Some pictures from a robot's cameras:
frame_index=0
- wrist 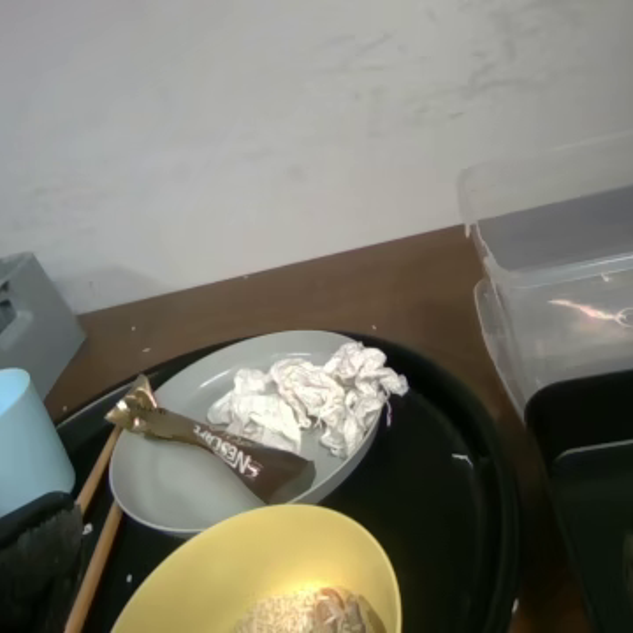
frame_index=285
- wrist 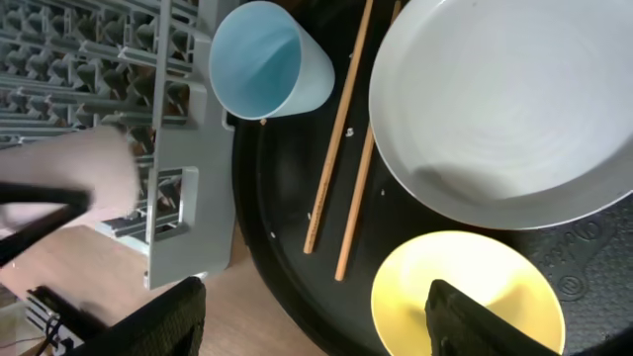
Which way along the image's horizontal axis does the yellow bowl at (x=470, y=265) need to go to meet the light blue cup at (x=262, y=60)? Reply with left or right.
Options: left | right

left

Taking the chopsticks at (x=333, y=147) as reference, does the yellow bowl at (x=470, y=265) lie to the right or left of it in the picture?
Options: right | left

right

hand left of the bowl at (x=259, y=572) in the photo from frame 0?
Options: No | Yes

No

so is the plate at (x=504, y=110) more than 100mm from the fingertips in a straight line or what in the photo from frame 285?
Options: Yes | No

Yes

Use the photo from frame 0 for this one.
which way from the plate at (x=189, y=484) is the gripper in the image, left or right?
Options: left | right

right

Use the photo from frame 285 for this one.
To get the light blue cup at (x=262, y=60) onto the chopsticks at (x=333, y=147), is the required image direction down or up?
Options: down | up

down

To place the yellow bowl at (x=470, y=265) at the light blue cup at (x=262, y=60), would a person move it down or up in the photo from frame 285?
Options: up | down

up

